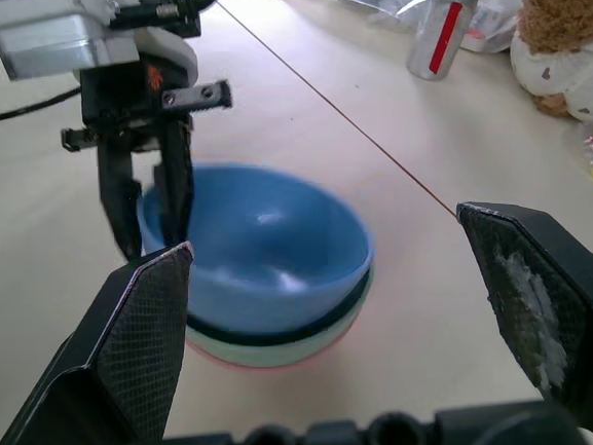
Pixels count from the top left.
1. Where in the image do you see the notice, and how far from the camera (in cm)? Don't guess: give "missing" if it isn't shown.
missing
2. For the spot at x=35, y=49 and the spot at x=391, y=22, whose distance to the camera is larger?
Of the spot at x=35, y=49 and the spot at x=391, y=22, the one sitting further away is the spot at x=391, y=22.
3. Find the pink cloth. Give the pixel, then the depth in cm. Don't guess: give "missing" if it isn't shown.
missing
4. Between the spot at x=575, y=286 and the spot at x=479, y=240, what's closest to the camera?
Looking at the spot at x=575, y=286 and the spot at x=479, y=240, the camera sits closer to the spot at x=575, y=286.
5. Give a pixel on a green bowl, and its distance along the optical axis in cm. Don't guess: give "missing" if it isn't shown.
x=320, y=337, 20.3 centimeters
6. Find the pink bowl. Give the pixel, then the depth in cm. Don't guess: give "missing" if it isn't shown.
x=273, y=362, 20.9 centimeters
